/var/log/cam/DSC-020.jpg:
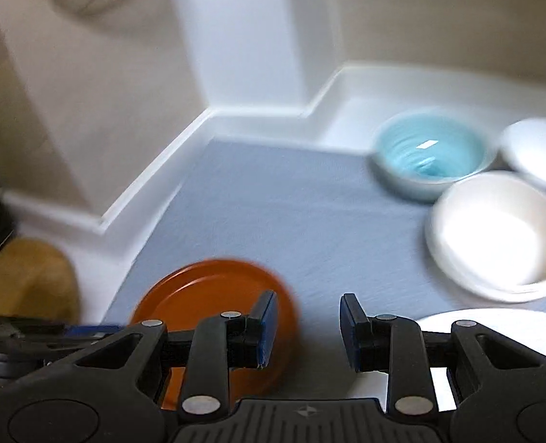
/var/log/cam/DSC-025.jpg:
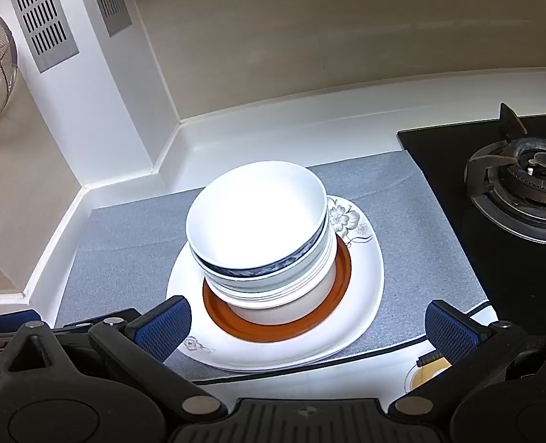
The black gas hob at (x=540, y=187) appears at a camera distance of 31.8 centimetres.
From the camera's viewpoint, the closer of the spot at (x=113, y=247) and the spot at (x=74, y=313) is the spot at (x=74, y=313).
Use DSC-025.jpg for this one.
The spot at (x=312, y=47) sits 53.1 centimetres from the camera.
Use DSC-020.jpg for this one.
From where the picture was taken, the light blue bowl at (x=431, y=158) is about 35.8 centimetres away.
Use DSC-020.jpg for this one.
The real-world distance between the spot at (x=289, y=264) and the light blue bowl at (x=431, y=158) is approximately 19.2 centimetres.
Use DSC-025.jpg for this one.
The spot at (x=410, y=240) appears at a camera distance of 36.3 centimetres.
